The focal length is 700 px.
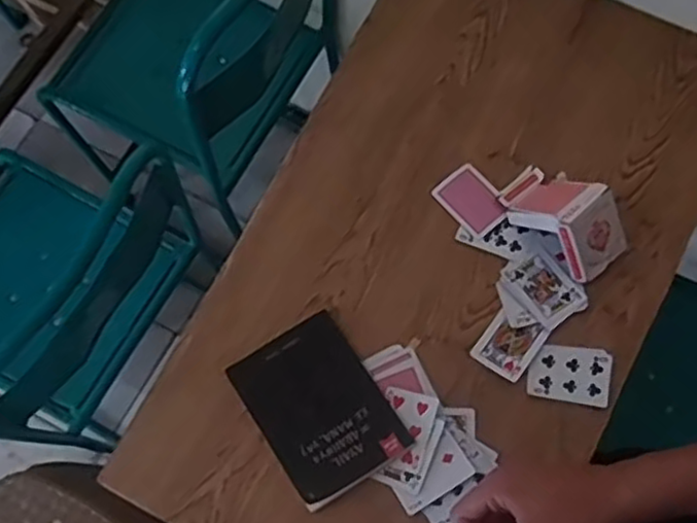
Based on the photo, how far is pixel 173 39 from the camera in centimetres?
131.4

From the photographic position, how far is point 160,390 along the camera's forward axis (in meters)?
0.815

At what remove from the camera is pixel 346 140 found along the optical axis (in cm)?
88.8

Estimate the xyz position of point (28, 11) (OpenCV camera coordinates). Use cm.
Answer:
(-72.3, -55.5, 179.6)

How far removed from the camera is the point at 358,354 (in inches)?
31.97

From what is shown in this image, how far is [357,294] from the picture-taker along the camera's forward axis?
822 millimetres

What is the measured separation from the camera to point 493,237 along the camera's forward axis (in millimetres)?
825

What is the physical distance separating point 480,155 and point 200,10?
2.244 ft

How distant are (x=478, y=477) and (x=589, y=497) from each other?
0.980ft

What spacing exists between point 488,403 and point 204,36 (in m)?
0.548

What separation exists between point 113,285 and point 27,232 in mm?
318

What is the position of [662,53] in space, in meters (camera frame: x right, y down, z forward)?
(0.396, -0.256, 0.885)

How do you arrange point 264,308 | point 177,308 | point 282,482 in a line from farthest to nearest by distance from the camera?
1. point 177,308
2. point 264,308
3. point 282,482

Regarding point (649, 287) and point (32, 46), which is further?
point (32, 46)

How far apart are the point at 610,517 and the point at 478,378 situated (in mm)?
336

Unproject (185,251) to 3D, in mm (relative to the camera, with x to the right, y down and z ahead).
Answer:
(-256, -8, 1171)

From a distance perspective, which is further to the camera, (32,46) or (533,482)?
(32,46)

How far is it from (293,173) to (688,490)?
58.9cm

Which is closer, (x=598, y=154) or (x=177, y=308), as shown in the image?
(x=598, y=154)

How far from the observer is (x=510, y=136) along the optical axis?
861 millimetres

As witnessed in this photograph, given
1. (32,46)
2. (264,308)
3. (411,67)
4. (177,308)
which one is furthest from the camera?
(32,46)

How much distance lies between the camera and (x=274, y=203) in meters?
0.864

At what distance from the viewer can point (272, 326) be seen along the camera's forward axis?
832 millimetres
